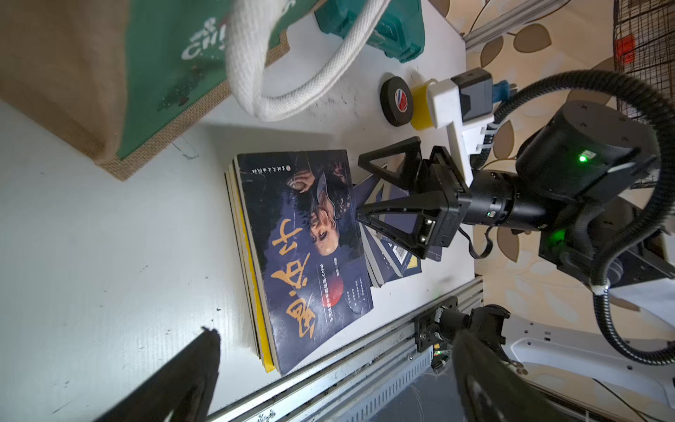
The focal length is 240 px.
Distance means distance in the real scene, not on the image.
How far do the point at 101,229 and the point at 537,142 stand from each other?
0.396 m

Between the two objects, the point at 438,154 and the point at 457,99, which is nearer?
the point at 457,99

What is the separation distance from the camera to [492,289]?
75.2 cm

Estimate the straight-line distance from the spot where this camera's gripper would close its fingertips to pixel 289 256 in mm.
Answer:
162

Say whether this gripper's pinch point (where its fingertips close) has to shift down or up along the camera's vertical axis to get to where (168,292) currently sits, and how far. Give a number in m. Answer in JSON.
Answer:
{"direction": "down", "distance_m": 0.025}

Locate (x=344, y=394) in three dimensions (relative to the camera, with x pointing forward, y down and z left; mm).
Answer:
(364, 267, -12)

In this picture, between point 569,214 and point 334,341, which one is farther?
point 334,341

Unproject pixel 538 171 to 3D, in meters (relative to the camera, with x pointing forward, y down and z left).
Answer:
(0.220, -0.034, -0.189)

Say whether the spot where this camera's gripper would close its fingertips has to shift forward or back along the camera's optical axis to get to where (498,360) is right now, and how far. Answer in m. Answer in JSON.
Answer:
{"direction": "back", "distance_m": 0.019}

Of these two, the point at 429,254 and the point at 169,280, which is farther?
the point at 429,254

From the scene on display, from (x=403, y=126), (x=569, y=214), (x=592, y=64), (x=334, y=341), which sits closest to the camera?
(x=569, y=214)

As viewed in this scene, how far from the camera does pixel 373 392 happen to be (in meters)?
0.406

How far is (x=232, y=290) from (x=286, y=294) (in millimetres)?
72

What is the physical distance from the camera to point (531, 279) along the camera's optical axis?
0.679m

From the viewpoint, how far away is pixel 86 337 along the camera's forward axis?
0.637ft

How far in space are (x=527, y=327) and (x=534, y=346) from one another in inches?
1.18

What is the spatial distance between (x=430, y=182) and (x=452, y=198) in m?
0.048

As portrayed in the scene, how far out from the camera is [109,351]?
202 millimetres

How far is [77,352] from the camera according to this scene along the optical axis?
0.626 feet

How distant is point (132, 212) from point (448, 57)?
779 mm

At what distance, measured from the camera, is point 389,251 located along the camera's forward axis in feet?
1.194

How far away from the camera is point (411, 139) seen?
0.298 metres

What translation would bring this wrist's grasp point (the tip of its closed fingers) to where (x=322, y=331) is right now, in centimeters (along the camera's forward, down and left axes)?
(17.6, 8.0, 1.6)

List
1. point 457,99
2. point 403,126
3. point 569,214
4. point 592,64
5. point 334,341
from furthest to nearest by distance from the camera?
1. point 592,64
2. point 403,126
3. point 334,341
4. point 569,214
5. point 457,99

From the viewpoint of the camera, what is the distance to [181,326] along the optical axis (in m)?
0.236

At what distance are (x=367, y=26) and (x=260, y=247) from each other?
7.52 inches

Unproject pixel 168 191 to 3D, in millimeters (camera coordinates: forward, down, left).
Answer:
(233, -17, 166)
